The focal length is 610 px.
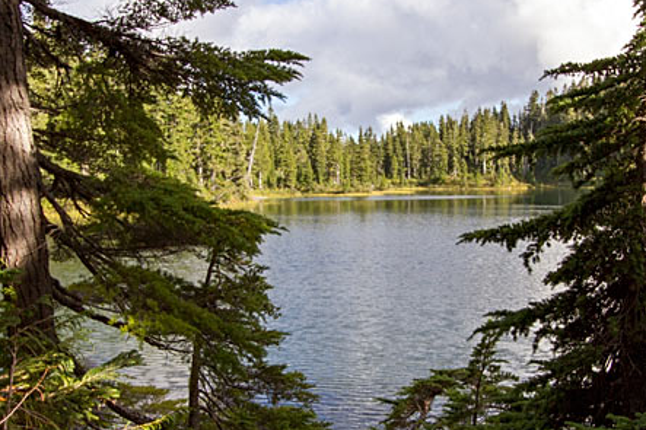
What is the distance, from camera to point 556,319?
253 inches

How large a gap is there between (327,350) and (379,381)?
2609mm

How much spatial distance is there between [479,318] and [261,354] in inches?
580

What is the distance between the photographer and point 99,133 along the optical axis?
5.96m

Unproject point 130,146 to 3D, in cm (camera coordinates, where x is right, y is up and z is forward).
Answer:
(-181, 63, 599)

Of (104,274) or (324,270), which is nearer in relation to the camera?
(104,274)

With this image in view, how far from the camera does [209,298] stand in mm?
7248

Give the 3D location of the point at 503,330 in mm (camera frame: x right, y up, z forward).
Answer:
(2027, -1292, 6553)

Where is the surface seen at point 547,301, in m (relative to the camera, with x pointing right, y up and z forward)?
(2.60, -1.00, 6.76)

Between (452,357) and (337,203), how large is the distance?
6447 centimetres

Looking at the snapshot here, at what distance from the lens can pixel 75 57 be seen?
6.24 metres

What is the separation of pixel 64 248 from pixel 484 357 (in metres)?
4.31

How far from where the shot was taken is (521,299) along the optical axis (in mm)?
20691

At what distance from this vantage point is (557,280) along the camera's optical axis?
20.7 feet

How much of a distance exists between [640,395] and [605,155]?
8.29 feet

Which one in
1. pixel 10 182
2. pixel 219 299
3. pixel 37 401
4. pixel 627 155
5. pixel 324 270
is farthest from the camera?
pixel 324 270

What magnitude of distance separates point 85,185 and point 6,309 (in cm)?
147

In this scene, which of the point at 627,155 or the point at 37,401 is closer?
the point at 37,401

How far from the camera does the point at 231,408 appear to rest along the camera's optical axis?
7425mm

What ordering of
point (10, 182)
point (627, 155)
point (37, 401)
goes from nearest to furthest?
point (37, 401) → point (10, 182) → point (627, 155)

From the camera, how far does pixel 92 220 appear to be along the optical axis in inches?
204

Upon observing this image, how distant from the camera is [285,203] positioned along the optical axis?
79004mm
